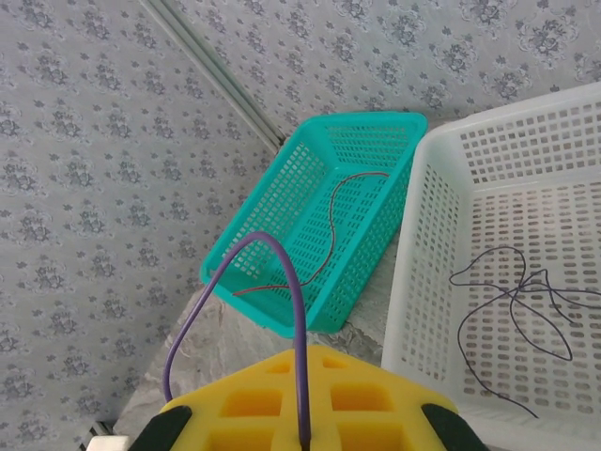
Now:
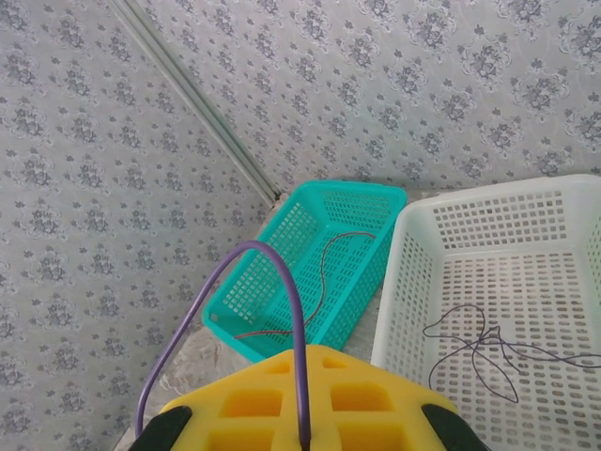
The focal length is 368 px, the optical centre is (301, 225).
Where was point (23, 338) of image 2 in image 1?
[13, 303]
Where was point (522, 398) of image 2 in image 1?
[575, 354]
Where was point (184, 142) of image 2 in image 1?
[171, 82]
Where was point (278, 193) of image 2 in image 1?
[282, 137]
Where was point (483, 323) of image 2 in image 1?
[523, 267]
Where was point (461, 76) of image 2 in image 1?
out of view
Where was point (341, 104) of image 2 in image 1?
[345, 18]
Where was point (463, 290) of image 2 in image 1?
[497, 230]
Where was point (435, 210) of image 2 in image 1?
[462, 136]
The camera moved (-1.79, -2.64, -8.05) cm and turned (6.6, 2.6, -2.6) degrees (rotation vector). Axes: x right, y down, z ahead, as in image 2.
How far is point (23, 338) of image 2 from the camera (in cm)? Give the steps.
In image 1: (13, 303)
Lens distortion: small
Without the rotation = (13, 303) rotated by (-6.6, -2.6, 2.6) degrees = (-29, 338)
Parallax in x = -29 - 23 = -52 px
Pixels from centre = -29 - 301 = -330 px
Depth = (focal length * move right - pixels from centre * move ahead) / parallax = (368 * (-1.79) - (-330) * (-8.05)) / (-52) = (-658.72 - 2656.5) / (-52) = -3315.22 / (-52) = 63.8 cm
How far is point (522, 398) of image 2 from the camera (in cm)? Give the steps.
In image 1: (575, 354)
Lens distortion: small
Without the rotation = (575, 354) rotated by (-6.6, -2.6, 2.6) degrees = (556, 411)
Parallax in x = 556 - 522 = 34 px
Pixels from centre = 556 - 301 = 255 px
Depth = (focal length * move right - pixels from centre * move ahead) / parallax = (368 * (-1.79) - 255 * (-8.05)) / 34 = (-658.72 - (-2052.75)) / 34 = 1394.03 / 34 = 41.0 cm
